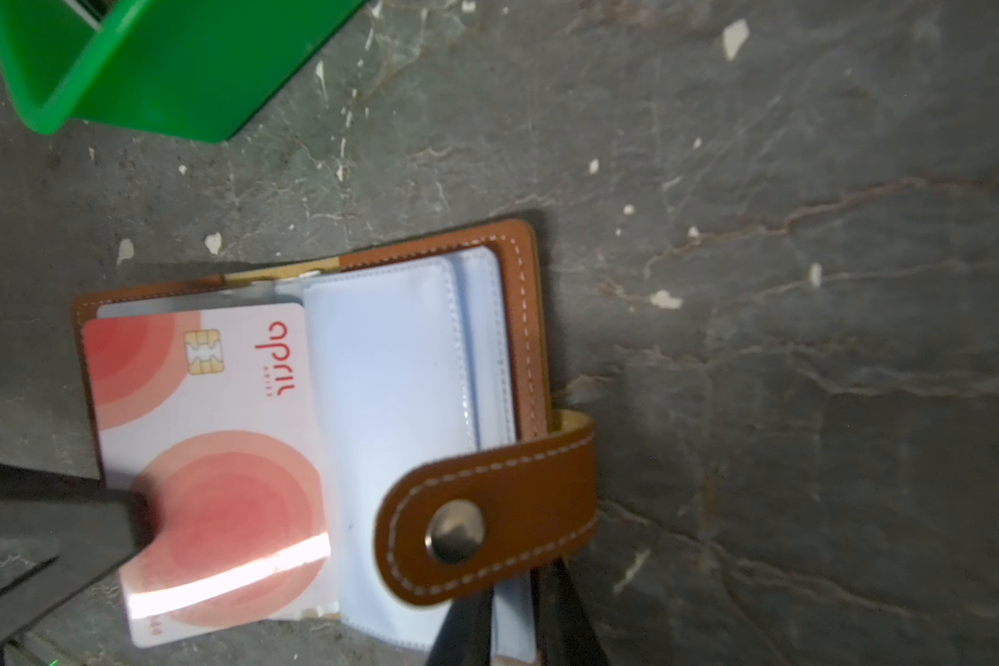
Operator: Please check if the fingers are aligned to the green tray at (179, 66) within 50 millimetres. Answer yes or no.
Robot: no
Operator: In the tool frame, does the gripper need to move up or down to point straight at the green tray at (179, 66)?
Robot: up
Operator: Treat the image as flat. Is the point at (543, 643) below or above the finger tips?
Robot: below
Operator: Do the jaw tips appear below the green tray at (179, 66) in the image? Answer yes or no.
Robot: yes
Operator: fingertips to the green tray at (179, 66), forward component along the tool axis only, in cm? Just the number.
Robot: 5.0
